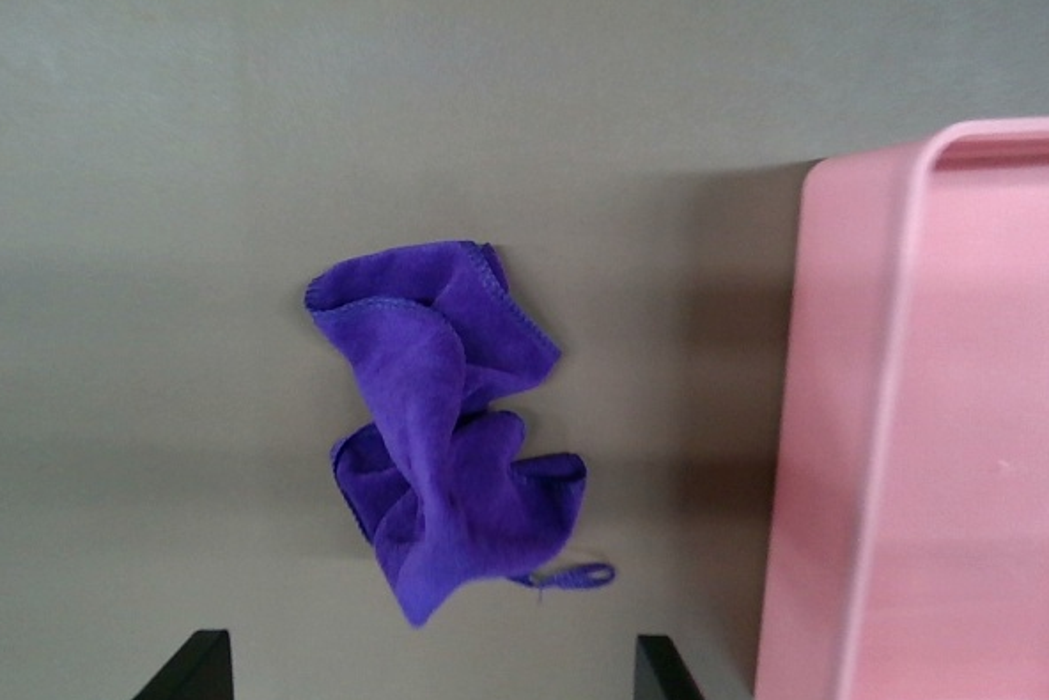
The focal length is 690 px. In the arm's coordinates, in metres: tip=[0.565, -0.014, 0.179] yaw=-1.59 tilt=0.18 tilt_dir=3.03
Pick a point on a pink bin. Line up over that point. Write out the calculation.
Pink bin: pixel (925, 468)
Where the gripper would land: (463, 441)
Error right in the image ≈ 0.229 m
Error up in the image ≈ -0.030 m
Image right, in the arm's axes = (cos(yaw), sin(yaw)) = (cos(-1.59), sin(-1.59)) = (-0.019, -1.000)
Image up, in the arm's axes = (-sin(yaw), cos(yaw)) = (1.000, -0.019)
Move = error right × image right + error up × image up = 0.229 × (-0.019, -1.000) + (-0.030) × (1.000, -0.019) = (-0.034, -0.228) m
New position = tip + move = (0.565, -0.014) + (-0.034, -0.228) = (0.531, -0.242) m
Distance to move = √((-0.034)² + (-0.228)²) = 0.231 m
Lined up before moving (within 0.02 m)? 0.231 ≥ 0.02, so no
